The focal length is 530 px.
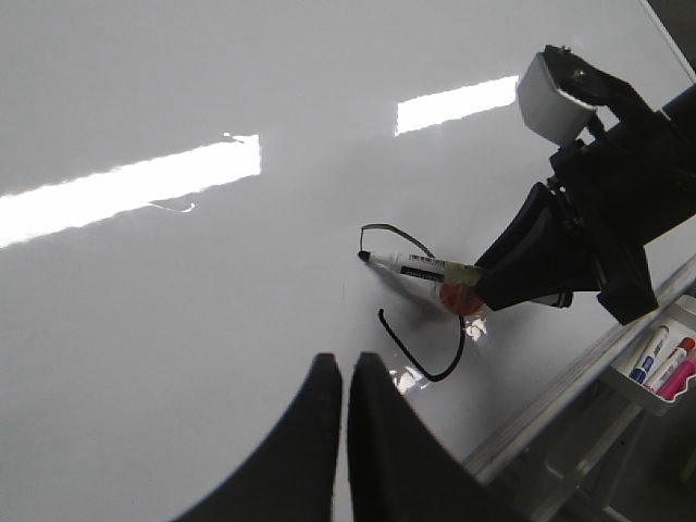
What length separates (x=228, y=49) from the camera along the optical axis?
1.196 ft

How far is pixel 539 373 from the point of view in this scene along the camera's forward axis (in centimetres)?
40.0

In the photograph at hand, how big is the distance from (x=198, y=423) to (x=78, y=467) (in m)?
0.054

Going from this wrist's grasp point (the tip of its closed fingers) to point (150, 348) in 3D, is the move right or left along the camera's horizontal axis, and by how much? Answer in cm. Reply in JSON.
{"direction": "left", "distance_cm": 9.9}

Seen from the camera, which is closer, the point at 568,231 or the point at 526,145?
the point at 568,231

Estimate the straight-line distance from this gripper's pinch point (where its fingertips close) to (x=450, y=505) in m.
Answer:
0.055

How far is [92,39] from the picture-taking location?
31.6 centimetres

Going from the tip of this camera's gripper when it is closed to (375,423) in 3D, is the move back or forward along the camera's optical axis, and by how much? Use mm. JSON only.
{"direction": "back", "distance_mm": 33}

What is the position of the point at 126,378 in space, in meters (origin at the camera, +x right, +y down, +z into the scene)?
(-0.107, 0.068, 0.261)

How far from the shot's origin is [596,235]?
0.866ft

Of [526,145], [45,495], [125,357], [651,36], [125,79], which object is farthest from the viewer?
[651,36]

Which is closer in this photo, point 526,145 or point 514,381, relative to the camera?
point 514,381

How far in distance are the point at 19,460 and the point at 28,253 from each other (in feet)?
0.306

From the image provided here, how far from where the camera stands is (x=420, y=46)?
0.470 metres

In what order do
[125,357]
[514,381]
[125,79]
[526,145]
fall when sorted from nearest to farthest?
1. [125,357]
2. [125,79]
3. [514,381]
4. [526,145]

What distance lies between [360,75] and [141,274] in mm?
233

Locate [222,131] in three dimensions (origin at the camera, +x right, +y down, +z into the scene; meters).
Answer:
(-0.080, -0.068, 0.339)

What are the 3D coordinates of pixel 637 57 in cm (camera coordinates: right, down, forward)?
(35.8, -22.6, 67.1)

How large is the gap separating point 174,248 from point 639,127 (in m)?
0.251

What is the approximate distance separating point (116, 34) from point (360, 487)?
1.055 ft

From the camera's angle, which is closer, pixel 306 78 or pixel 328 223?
pixel 328 223

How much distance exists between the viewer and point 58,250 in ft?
0.877

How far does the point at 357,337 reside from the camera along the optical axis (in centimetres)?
33.4

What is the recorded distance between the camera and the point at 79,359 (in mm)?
255

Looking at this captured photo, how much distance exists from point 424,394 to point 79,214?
0.228m

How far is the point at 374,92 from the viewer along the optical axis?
422 mm

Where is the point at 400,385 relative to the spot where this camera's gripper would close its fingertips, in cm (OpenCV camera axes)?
(3.3, 5.9, 22.2)
